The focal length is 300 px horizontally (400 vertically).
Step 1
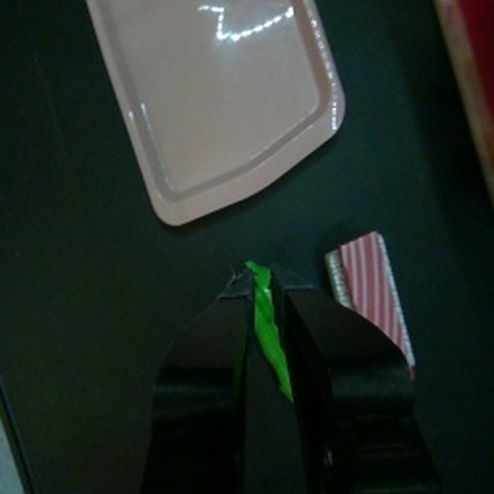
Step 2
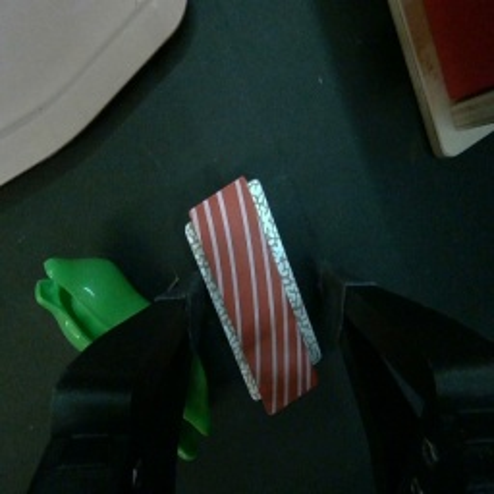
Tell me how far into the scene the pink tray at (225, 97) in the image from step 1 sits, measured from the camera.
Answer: Estimated at 237 millimeters.
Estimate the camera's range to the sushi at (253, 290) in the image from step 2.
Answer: 131 millimeters.
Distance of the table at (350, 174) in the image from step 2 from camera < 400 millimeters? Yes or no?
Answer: yes
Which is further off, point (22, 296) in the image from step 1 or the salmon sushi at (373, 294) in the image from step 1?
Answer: Point (22, 296) in the image from step 1.
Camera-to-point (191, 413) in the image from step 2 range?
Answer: It's 133 millimeters away.
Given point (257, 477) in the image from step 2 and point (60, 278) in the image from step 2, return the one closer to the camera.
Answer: Point (60, 278) in the image from step 2 is closer.
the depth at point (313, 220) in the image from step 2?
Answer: Point (313, 220) in the image from step 2 sits about 160 millimeters away.
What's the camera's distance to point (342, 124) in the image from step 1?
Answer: Depth: 232 millimeters.
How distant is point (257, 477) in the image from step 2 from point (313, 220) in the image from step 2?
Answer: The distance is about 111 millimeters.
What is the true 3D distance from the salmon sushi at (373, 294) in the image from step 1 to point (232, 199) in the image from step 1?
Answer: Somewhere around 110 millimeters.
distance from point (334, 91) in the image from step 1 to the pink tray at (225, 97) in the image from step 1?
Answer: I get 84 millimeters.
